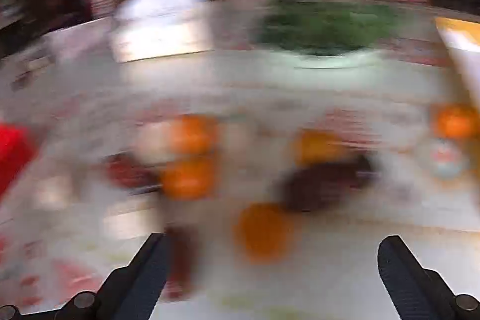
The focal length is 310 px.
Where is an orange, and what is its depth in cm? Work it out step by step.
Location: (265, 228)
Edge pixels: (235, 233), (292, 233)
Size in the image = 292 − 235 = 57 px
Physical size ≈ 3.7 cm
Distance = focal length × physical size ÷ size in the image = 310 × 3.7 ÷ 57 = 20.1 cm
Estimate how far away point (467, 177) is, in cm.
20.6
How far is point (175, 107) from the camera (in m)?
0.314
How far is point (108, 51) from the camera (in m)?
0.496
